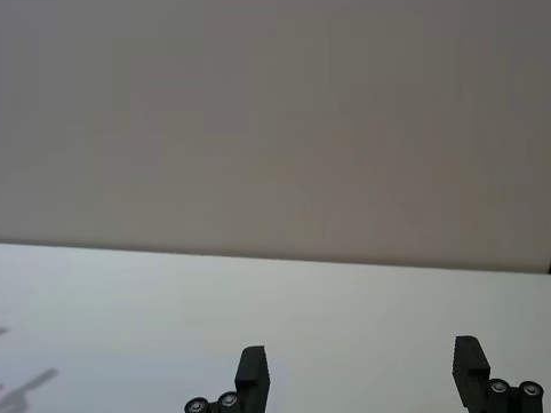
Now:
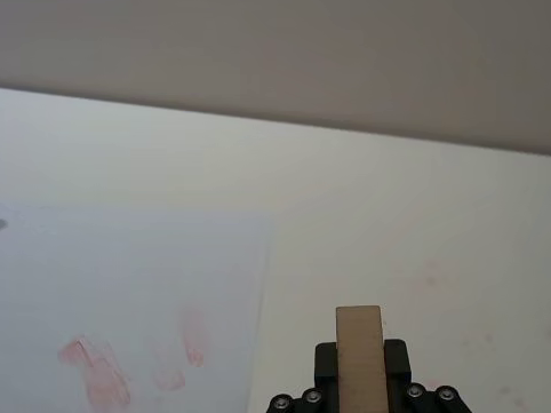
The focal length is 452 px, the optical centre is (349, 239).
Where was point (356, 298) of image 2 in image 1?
out of view
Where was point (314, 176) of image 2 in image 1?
[321, 310]
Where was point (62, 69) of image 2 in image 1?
[109, 228]
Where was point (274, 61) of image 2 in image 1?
[284, 211]
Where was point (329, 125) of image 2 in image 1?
[335, 259]
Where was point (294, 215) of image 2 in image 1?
[303, 349]
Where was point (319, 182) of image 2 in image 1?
[325, 316]
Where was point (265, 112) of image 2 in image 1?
[279, 252]
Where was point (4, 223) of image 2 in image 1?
[53, 372]
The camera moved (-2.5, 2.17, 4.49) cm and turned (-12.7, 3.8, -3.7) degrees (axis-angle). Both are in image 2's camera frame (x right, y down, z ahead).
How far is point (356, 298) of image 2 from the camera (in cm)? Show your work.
Match in image 1: out of view, so can't triangulate
Depth by eye: about 28.6 cm
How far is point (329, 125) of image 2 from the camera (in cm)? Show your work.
Match in image 1: (335, 259)
Lens distortion: small
Corrected for the turn = (335, 259) rotated by (12.7, -3.8, 3.7) degrees = (306, 156)
Disparity in y = 156 - 125 = 31 px
Pixels from centre = 156 - 239 = -83 px
Depth = (focal length * move down - pixels from centre * move ahead) / disparity = (452 * 2.17 - (-83) * 4.49) / 31 = (980.84 - (-372.67)) / 31 = 1353.51 / 31 = 43.7 cm
